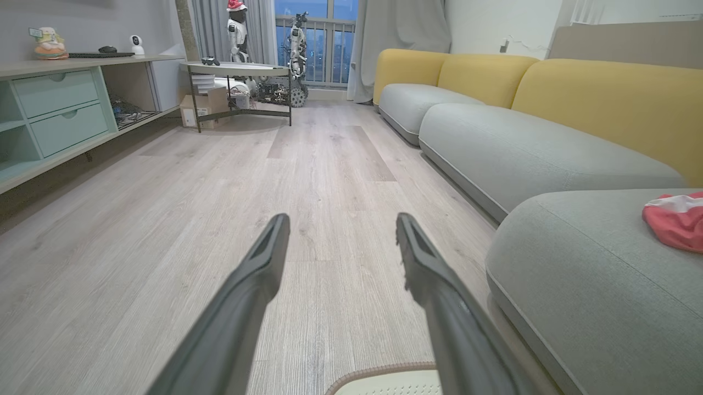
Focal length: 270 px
Is the spot at pixel (226, 140) in excess of 1 m from the lens? Answer yes or no.
Answer:
Yes
Depth of the spot at pixel (623, 127) from the viewer in metres?
Answer:
1.08 m
In this image, which is closer: the spot at pixel (573, 65) or the spot at pixel (123, 66)?
Answer:
The spot at pixel (573, 65)
Hey, which is nearer the camera, the spot at pixel (150, 124) or the spot at pixel (298, 35)?
Answer:
The spot at pixel (150, 124)
Please report the distance between the lens and the spot at pixel (502, 263). Report lengths in metres.
Answer:
0.63 m
Tell me the distance between the spot at pixel (226, 140) and the spot at pixel (502, 263). Report lengths in metres.
Answer:
1.79 m
